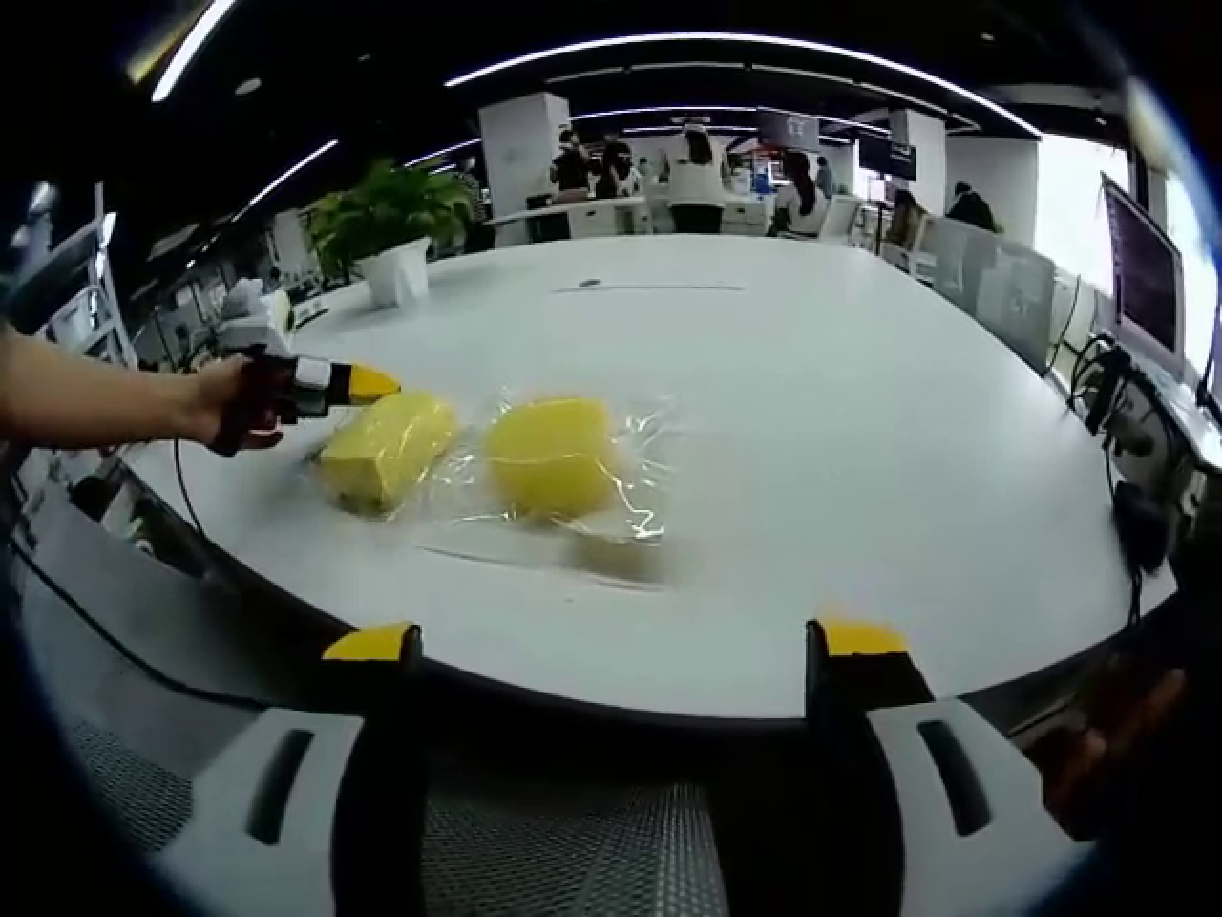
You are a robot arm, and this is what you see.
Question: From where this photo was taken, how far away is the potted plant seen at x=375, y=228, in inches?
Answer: Approx. 24.0 inches

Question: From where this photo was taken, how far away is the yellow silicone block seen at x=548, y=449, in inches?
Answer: Approx. 8.5 inches

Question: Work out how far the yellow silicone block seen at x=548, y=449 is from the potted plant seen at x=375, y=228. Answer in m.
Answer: Approx. 0.739 metres

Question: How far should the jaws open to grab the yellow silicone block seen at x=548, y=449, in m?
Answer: Approx. 0.072 metres

